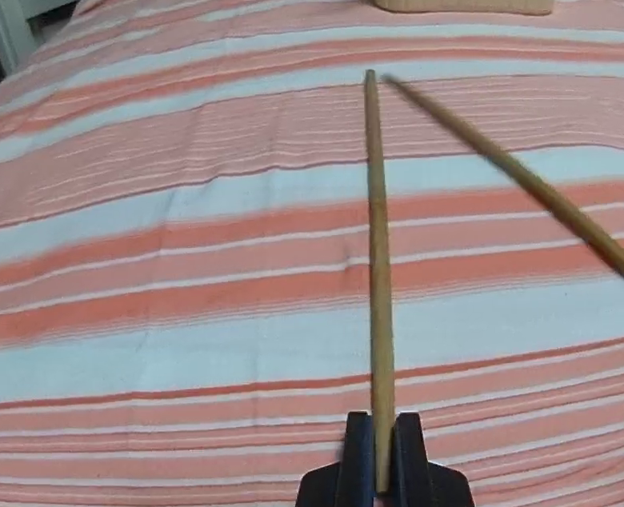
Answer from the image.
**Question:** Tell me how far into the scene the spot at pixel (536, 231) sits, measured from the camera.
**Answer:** approx. 169 mm

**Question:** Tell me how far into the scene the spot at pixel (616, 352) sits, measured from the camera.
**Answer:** approx. 127 mm

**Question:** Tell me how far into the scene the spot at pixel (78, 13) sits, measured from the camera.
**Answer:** approx. 612 mm

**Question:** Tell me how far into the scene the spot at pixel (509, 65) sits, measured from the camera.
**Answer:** approx. 277 mm

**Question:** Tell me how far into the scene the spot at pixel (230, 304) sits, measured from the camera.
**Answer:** approx. 162 mm

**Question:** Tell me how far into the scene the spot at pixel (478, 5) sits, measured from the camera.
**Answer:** approx. 363 mm

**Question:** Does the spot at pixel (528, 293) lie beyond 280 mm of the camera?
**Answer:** no

